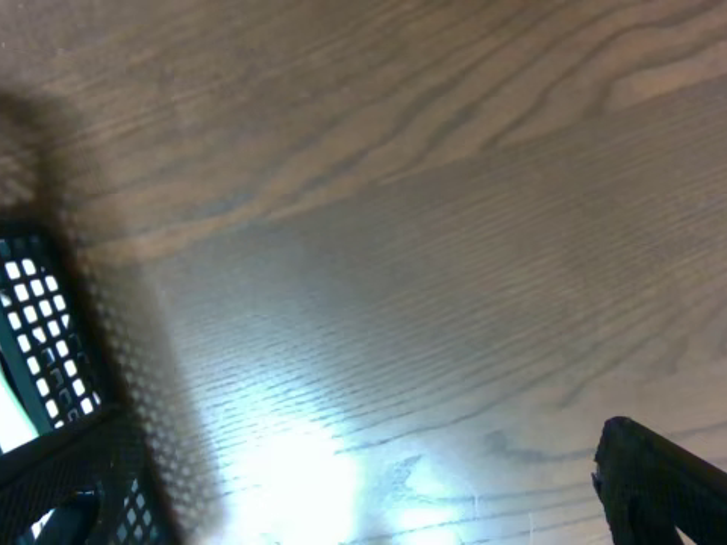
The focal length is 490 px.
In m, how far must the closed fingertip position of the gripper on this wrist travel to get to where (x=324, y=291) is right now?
0.223

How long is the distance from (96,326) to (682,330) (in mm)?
385

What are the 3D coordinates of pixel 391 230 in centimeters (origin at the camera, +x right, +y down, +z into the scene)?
(1.8, -2.6, 31.0)

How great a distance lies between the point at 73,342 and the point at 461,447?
255 millimetres

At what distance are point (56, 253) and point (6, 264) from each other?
5.7cm

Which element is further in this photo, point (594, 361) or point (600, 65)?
point (594, 361)

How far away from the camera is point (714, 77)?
29.9 centimetres

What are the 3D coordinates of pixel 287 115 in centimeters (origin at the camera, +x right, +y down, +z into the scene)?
(-4.6, -9.5, 29.8)

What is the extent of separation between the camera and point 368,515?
1.120ft

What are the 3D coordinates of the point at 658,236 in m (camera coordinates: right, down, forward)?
(0.190, -0.023, 0.314)

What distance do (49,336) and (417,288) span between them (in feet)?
0.700

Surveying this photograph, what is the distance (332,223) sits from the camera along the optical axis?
0.309 metres

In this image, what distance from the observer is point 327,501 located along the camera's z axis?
33.9 centimetres

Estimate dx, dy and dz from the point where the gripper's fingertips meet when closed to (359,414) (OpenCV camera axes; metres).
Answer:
(-0.002, 0.060, 0.234)

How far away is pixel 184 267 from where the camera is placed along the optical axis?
311 millimetres

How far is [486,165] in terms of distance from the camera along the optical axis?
1.001 feet

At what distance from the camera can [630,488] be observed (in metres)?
0.084

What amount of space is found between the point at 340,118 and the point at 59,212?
0.604 feet

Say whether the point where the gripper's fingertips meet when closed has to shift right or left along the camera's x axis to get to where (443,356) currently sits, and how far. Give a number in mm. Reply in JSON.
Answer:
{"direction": "right", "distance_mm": 53}

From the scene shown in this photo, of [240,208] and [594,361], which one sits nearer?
[240,208]

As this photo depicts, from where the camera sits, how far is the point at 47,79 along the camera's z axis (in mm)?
291

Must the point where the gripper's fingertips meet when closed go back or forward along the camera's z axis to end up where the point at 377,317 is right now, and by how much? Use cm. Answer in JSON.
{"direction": "forward", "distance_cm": 22.4}

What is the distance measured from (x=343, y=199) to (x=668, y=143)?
0.679ft

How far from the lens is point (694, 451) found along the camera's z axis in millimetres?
339
